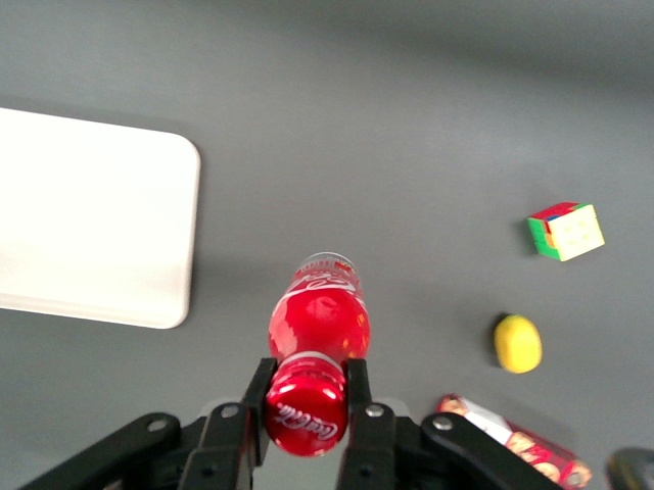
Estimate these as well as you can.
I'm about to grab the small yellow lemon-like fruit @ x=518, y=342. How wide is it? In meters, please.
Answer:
0.058
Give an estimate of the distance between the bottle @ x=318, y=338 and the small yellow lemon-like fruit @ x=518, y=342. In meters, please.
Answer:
0.425
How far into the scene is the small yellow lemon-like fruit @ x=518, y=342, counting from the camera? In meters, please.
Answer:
0.497
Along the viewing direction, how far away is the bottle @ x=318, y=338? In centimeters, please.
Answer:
15.8
